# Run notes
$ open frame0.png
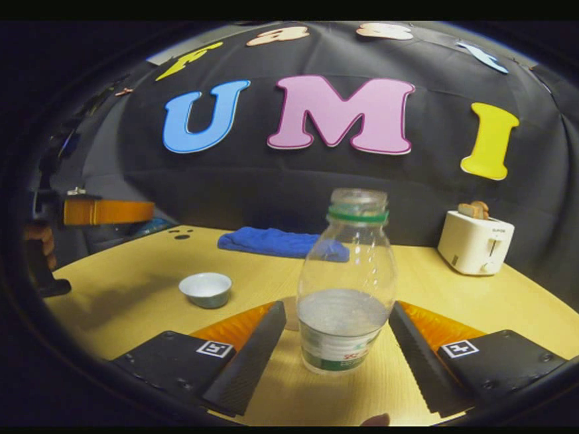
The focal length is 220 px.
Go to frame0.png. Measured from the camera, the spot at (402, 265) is fifty-four centimetres away.
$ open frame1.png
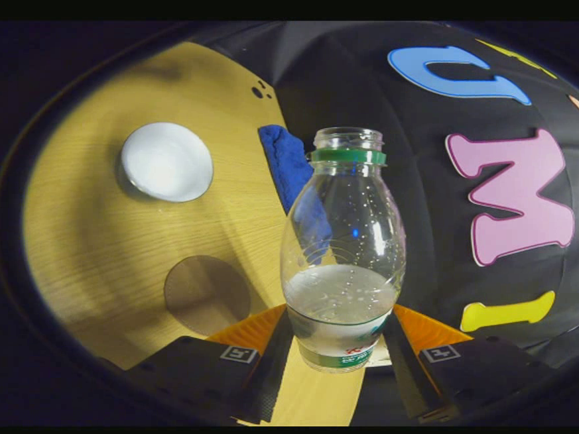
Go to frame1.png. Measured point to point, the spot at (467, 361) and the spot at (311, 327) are eight centimetres apart.
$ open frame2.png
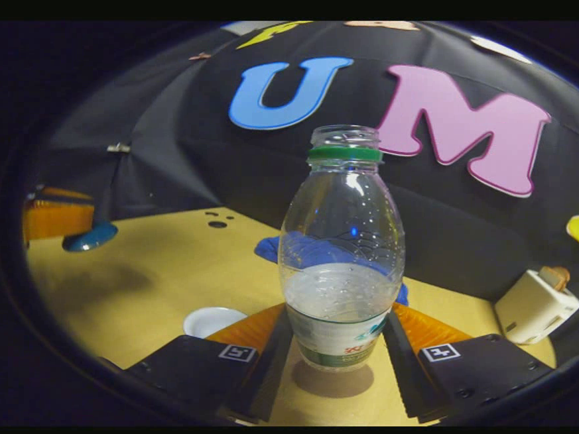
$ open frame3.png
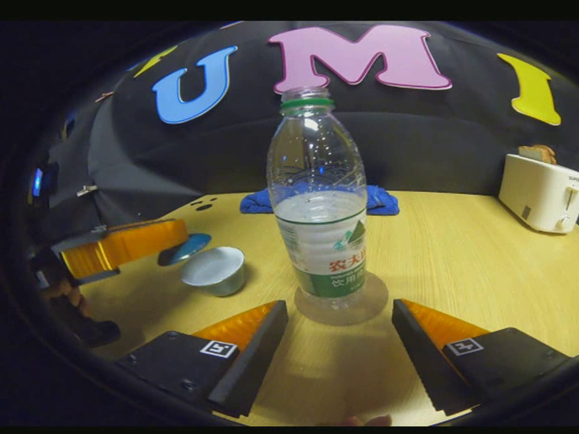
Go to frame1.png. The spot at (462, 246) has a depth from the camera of forty-six centimetres.
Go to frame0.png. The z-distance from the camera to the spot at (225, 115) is seventy centimetres.
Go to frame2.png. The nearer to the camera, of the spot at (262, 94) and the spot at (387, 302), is the spot at (387, 302).
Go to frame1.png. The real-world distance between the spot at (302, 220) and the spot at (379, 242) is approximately four centimetres.
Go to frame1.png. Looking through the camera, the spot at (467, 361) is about four centimetres away.
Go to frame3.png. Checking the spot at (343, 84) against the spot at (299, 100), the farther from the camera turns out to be the spot at (343, 84).
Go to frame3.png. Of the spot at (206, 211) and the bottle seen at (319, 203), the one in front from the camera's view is the bottle seen at (319, 203).
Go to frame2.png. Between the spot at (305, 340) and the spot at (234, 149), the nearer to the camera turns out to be the spot at (305, 340).
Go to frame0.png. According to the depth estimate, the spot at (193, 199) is seventy-nine centimetres from the camera.
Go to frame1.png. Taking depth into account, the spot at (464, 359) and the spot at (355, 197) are nine centimetres apart.
